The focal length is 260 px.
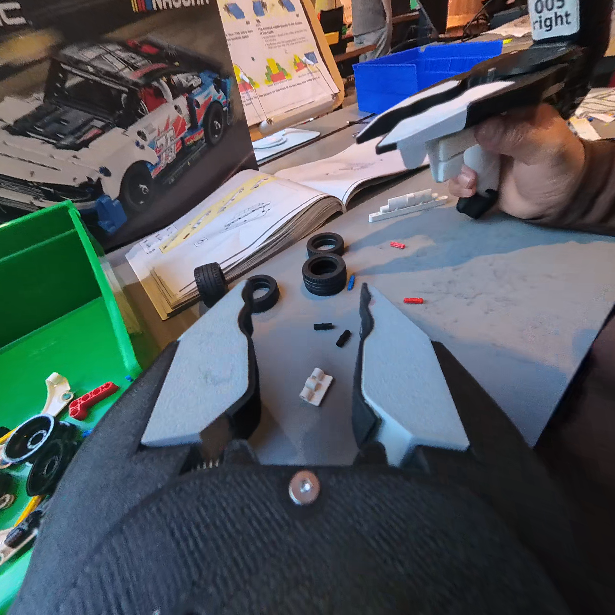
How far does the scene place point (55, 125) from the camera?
301 mm

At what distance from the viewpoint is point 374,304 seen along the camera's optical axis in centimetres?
11.1

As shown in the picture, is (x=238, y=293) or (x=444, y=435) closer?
(x=444, y=435)

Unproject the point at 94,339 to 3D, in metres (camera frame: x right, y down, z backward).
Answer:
(-0.216, 0.032, -0.261)

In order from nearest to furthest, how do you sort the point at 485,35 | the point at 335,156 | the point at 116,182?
the point at 116,182
the point at 335,156
the point at 485,35

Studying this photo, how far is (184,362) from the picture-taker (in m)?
0.082

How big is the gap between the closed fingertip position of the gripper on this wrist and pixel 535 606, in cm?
13.3

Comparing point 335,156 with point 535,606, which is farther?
point 335,156

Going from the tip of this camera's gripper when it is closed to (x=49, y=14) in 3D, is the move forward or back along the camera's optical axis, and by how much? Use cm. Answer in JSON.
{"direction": "forward", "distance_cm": 10.9}

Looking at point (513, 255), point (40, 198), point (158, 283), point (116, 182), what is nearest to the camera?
point (513, 255)

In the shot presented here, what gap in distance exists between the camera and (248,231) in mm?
311

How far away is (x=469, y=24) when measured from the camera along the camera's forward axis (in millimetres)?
858

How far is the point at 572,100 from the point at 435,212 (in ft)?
0.448

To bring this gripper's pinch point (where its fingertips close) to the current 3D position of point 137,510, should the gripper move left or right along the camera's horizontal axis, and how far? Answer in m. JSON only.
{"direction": "left", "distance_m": 0.031}

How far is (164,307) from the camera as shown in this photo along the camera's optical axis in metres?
0.274

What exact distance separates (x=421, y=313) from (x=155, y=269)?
1.009ft

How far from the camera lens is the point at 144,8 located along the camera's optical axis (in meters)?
0.297

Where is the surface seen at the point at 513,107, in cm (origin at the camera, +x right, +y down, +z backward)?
(14.8, -14.4, -18.5)

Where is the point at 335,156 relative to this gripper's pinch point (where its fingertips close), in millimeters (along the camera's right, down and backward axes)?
(57, -292, -371)

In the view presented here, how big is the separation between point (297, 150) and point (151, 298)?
492mm

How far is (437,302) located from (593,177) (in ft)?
0.560

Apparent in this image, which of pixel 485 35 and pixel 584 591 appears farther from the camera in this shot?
pixel 485 35

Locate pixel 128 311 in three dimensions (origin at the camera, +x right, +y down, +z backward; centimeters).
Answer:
(-13.6, 0.3, -19.6)

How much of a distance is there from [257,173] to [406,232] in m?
0.263

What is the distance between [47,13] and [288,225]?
1.032 ft

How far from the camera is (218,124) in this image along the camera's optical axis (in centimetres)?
40.1

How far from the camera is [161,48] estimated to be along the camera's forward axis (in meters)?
0.321
